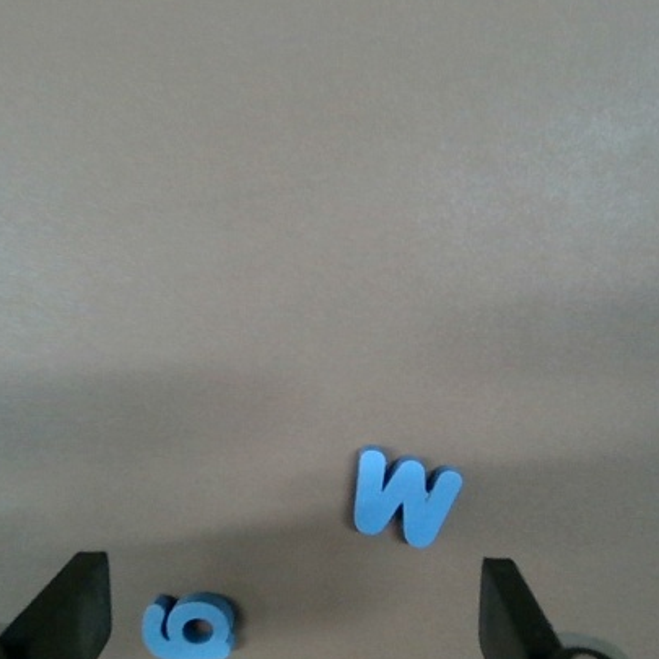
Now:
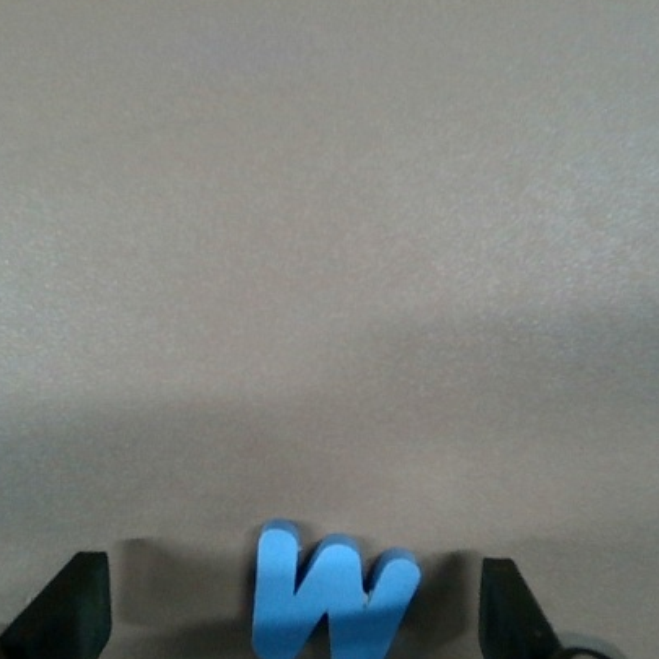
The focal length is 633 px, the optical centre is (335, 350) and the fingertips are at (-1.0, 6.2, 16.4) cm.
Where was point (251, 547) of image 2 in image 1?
[354, 460]
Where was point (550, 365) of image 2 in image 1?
[552, 348]
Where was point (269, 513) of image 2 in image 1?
[364, 439]
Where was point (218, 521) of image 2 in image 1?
[329, 444]
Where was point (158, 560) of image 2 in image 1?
[289, 466]
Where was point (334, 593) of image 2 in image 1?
[407, 491]
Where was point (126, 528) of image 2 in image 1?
[244, 452]
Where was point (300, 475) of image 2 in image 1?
[383, 415]
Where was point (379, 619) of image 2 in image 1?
[436, 508]
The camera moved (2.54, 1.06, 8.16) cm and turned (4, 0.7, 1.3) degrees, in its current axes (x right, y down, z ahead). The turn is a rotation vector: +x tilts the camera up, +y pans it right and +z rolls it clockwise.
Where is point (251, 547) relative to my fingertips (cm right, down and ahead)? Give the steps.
Same point in image 1: (354, 460)
Lens distortion: small
Without the rotation = (354, 460) rotated by (-4, -0.7, -1.3) degrees = (350, 506)
Parallax in x = 350 - 251 = 99 px
Pixels from centre = 350 - 335 = 15 px
Depth = (focal length * move right - pixels from centre * move ahead) / parallax = (633 * 2.54 - 15 * 8.16) / 99 = (1607.82 - 122.4) / 99 = 1485.42 / 99 = 15.0 cm
Right of the camera = (x - centre x) * depth / focal length = (251 - 335) * 15.0 / 633 = -2.0 cm
Down from the camera = (y - centre y) * depth / focal length = (547 - 350) * 15.0 / 633 = 4.7 cm
From the fingertips = (right, down, depth) - fingertips = (-2.0, 4.7, 15.0) - (-1.0, 6.2, 16.4) = (-1.0, -1.5, -1.4) cm
Would the fingertips close on that exact spot? maybe
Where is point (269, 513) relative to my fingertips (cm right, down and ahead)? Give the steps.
Same point in image 1: (364, 439)
Lens distortion: small
Without the rotation = (364, 439) rotated by (-4, -0.7, -1.3) degrees = (359, 484)
Parallax in x = 359 - 269 = 90 px
Pixels from centre = 359 - 335 = 24 px
Depth = (focal length * move right - pixels from centre * move ahead) / parallax = (633 * 2.54 - 24 * 8.16) / 90 = (1607.82 - 195.84) / 90 = 1411.98 / 90 = 15.7 cm
Right of the camera = (x - centre x) * depth / focal length = (269 - 335) * 15.7 / 633 = -1.6 cm
Down from the camera = (y - centre y) * depth / focal length = (513 - 350) * 15.7 / 633 = 4.0 cm
From the fingertips = (right, down, depth) - fingertips = (-1.6, 4.0, 15.7) - (-1.0, 6.2, 16.4) = (-0.6, -2.2, -0.7) cm
Would the fingertips close on that exact spot? no
